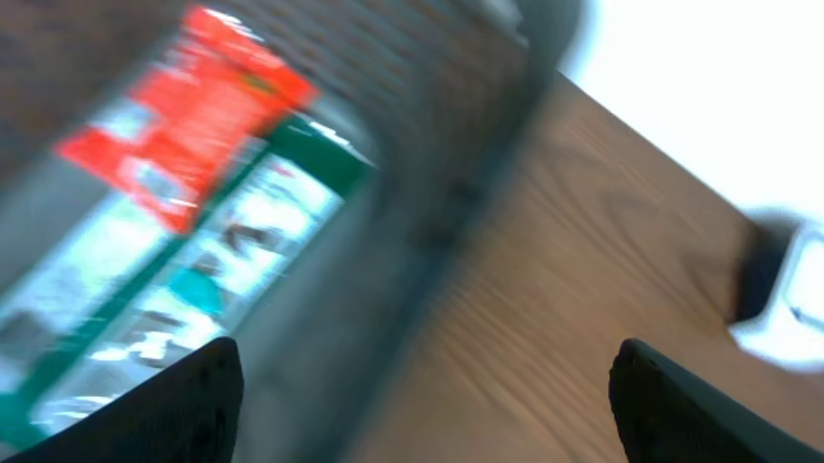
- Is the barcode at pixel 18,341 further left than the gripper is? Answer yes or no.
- yes
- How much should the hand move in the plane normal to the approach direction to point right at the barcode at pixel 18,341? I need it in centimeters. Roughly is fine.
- 27cm to the left, 16cm down
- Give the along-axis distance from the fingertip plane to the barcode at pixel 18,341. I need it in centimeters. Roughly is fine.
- 17cm
